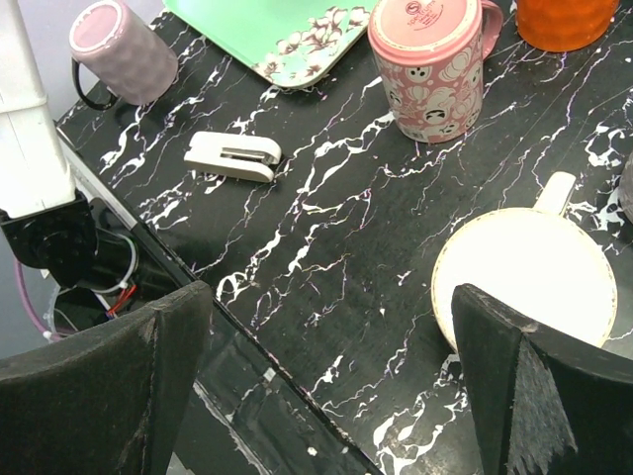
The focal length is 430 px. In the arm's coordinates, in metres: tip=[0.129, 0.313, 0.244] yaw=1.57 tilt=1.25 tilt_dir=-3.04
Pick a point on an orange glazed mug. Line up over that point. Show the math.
Orange glazed mug: at (562, 25)
Spot straight below the gripper: (424, 355)
Gap right in the image ≈ 0.148 m
Gap up in the image ≈ 0.273 m
Image right, in the arm's axes = (cos(yaw), sin(yaw)) = (cos(1.57), sin(1.57)) = (0.001, 1.000)
Image up, in the arm's axes = (-sin(yaw), cos(yaw)) = (-1.000, 0.001)
Move = gap right · image right + gap up · image up = 0.148 · (0.001, 1.000) + 0.273 · (-1.000, 0.001) = (-0.273, 0.148) m
New position = tip + move = (0.129, 0.313) + (-0.273, 0.148) = (-0.144, 0.461) m
Length of the move = √((-0.273)² + 0.148²) = 0.311 m
Lined up already (within 0.02 m)? 0.311 ≥ 0.02, so no
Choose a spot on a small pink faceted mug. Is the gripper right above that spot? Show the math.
Small pink faceted mug: at (430, 40)
Spot straight below the gripper: (424, 355)
Gap right in the image ≈ 0.038 m
Gap up in the image ≈ 0.207 m
Image right, in the arm's axes = (cos(yaw), sin(yaw)) = (cos(1.57), sin(1.57)) = (0.001, 1.000)
Image up, in the arm's axes = (-sin(yaw), cos(yaw)) = (-1.000, 0.001)
Move = gap right · image right + gap up · image up = 0.038 · (0.001, 1.000) + 0.207 · (-1.000, 0.001) = (-0.207, 0.038) m
New position = tip + move = (0.129, 0.313) + (-0.207, 0.038) = (-0.078, 0.351) m
Length of the move = √((-0.207)² + 0.038²) = 0.210 m
Lined up (within 0.02 m)? 0.210 ≥ 0.02, so no
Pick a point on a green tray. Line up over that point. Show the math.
Green tray: at (288, 39)
Spot straight below the gripper: (424, 355)
Gap right in the image ≈ -0.129 m
Gap up in the image ≈ 0.362 m
Image right, in the arm's axes = (cos(yaw), sin(yaw)) = (cos(1.57), sin(1.57)) = (0.001, 1.000)
Image up, in the arm's axes = (-sin(yaw), cos(yaw)) = (-1.000, 0.001)
Move = gap right · image right + gap up · image up = -0.129 · (0.001, 1.000) + 0.362 · (-1.000, 0.001) = (-0.362, -0.129) m
New position = tip + move = (0.129, 0.313) + (-0.362, -0.129) = (-0.233, 0.184) m
Length of the move = √((-0.362)² + (-0.129)²) = 0.384 m
Lined up already (within 0.02 m)? 0.384 ≥ 0.02, so no
